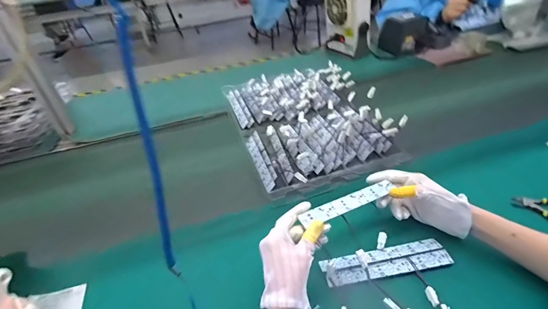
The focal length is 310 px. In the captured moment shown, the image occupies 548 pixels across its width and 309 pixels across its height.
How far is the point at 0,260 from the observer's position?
43.9 centimetres

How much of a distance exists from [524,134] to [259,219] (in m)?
0.622

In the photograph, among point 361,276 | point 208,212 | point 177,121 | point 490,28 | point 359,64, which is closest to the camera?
point 361,276

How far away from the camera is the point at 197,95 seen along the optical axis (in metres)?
1.054

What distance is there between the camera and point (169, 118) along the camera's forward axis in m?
0.977

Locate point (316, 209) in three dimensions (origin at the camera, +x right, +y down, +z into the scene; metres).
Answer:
(0.062, 0.080, 0.447)

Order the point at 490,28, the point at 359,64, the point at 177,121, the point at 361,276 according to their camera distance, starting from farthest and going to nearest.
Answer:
the point at 490,28 → the point at 359,64 → the point at 177,121 → the point at 361,276

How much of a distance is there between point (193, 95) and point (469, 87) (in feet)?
3.036

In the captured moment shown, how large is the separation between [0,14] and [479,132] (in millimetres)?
1365

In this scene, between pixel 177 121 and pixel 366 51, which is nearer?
pixel 177 121

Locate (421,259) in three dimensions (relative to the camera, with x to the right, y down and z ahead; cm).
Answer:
(22.6, 16.1, 47.2)

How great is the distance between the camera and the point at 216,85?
1051 millimetres

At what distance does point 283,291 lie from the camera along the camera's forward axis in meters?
0.368

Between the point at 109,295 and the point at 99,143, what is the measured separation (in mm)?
539

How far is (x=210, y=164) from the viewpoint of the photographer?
71.6 cm

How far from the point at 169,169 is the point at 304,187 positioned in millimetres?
309

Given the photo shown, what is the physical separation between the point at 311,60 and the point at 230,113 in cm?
41.2

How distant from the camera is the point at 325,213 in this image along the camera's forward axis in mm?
446

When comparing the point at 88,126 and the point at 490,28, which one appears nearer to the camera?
the point at 88,126

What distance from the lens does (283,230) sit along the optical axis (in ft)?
1.330

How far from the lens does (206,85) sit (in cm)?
108.3

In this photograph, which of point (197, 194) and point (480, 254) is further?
point (197, 194)

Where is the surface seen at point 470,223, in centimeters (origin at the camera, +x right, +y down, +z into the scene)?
(29.1, 10.2, 45.6)
